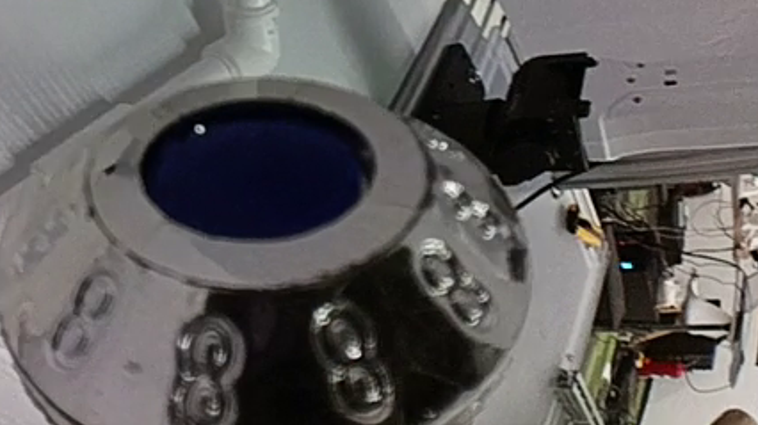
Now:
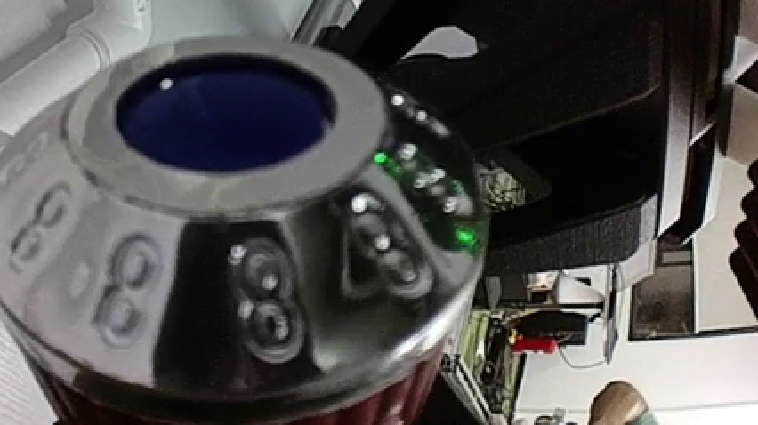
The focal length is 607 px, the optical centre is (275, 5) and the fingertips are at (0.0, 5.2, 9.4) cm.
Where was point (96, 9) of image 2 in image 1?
[229, 33]
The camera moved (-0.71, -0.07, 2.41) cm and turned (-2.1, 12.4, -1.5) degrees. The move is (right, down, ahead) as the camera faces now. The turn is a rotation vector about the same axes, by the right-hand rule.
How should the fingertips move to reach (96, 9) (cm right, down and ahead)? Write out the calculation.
Same point in image 1: (229, 33)
Lens distortion: small
Without the rotation = (229, 33) rotated by (2.1, -12.4, 1.5) degrees = (92, 8)
Shift in x = 92 - 96 = -4 px, too small to triangulate
Depth by eye ≈ 32.6 cm
Right of the camera ≈ -9.9 cm
Down from the camera ≈ 0.2 cm
Offset = (right, down, depth) - fingertips = (-9.9, 0.2, 32.6) - (0.0, 5.2, 9.4) = (-9.9, -5.0, 23.2) cm
Between the fingers? no
